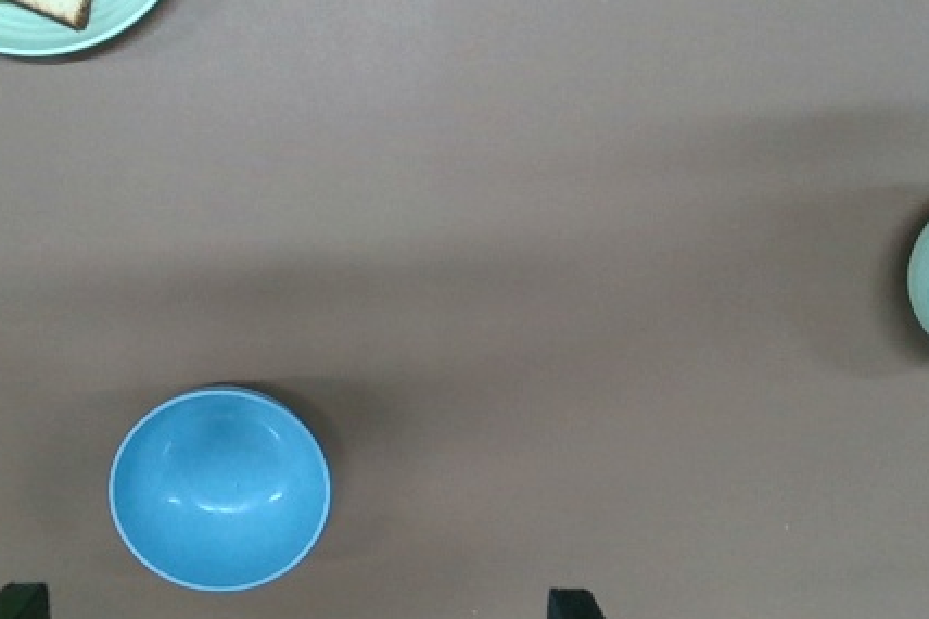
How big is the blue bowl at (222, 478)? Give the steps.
Actual span ≈ 13.4 cm
Edges: (111, 488), (328, 488)
Span in the image = 328 − 111 = 217 px
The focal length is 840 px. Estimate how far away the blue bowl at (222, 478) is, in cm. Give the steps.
Distance from the camera = focal length × actual span / span in the image = 840 × 13.4 / 217 = 51.9 cm
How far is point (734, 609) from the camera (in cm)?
61.7
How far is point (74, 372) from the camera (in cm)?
54.8
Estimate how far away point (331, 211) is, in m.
0.534
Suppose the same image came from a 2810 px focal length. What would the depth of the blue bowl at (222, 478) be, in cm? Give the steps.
Distance from the camera = focal length × actual span / span in the image = 2810 × 13.4 / 217 = 173.5 cm
